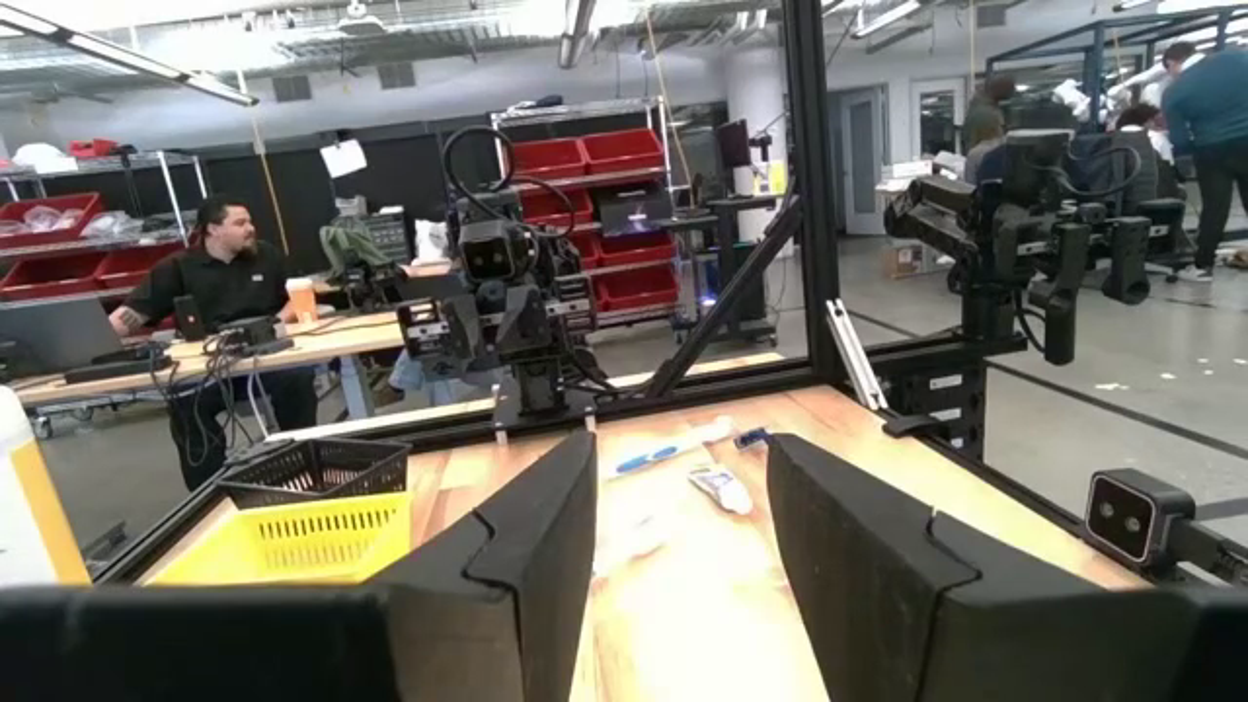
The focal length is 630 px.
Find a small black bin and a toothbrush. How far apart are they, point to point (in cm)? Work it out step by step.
Small black bin: pixel (318, 468), depth ≈ 68.4 cm
Toothbrush: pixel (712, 431), depth ≈ 68.2 cm
Difference across the image ≈ 43.0 cm
Depth difference = 68.4 - 68.2 = 0.2 cm
Total distance = sqrt(difference across the image^2 + depth difference^2) = sqrt(43.0^2 + 0.2^2) = 43.0 cm
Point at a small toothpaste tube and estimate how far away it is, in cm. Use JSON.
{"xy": [712, 478], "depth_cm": 56.6}
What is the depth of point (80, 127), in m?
4.15
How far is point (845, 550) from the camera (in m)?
0.08
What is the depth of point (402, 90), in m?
4.51
